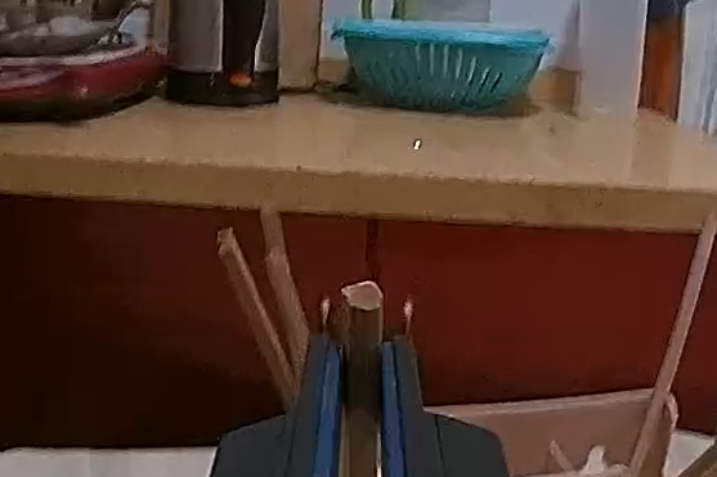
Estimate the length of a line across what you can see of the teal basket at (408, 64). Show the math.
Actual size ≈ 23.3 cm
Edge pixels: (350, 62), (535, 72)
Apparent size = √((535 - 350)² + (72 - 62)²) = 185 px
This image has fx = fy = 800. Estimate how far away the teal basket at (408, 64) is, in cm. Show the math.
Distance = focal length × actual size / apparent size = 800 × 23.3 / 185 = 100.8 cm
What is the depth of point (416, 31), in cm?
93.7
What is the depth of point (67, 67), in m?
0.837
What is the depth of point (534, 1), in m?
1.192
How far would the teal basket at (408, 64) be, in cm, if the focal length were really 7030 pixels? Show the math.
Distance = focal length × actual size / apparent size = 7030 × 23.3 / 185 = 885.4 cm
